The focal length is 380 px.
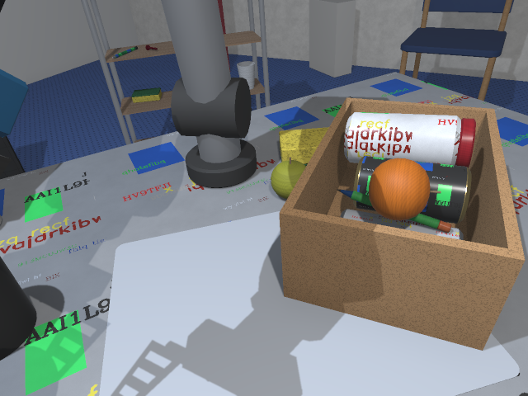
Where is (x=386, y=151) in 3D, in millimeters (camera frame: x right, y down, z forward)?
(150, -57, 461)

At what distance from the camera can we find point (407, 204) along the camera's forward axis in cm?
36.4

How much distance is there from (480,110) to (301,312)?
36.4 cm

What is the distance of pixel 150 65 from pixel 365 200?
3.535 m

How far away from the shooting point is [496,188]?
14.64 inches

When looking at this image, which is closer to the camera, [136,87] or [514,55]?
[514,55]

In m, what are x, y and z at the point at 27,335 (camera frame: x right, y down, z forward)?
(-0.254, 0.148, 0.403)

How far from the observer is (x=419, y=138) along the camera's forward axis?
1.447 ft

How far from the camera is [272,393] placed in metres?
0.337

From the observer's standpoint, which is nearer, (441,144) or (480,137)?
(441,144)

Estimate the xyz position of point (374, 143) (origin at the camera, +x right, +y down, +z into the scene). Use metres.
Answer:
(0.136, -0.067, 0.463)

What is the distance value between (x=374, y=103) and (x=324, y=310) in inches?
12.46

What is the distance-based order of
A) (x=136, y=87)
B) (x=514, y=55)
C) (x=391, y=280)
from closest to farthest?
(x=391, y=280) < (x=514, y=55) < (x=136, y=87)

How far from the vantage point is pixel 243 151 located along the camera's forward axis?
2.093ft

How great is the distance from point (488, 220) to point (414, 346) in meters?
0.146

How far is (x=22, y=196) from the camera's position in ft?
2.082

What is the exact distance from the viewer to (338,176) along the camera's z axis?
569 millimetres

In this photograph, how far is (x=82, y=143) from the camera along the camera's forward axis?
7.348 feet

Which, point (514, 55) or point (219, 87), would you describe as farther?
point (514, 55)

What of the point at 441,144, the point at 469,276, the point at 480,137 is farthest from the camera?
the point at 480,137

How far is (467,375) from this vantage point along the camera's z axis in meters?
0.338

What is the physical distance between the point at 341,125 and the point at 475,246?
0.265 m

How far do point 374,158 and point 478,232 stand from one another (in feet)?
0.460
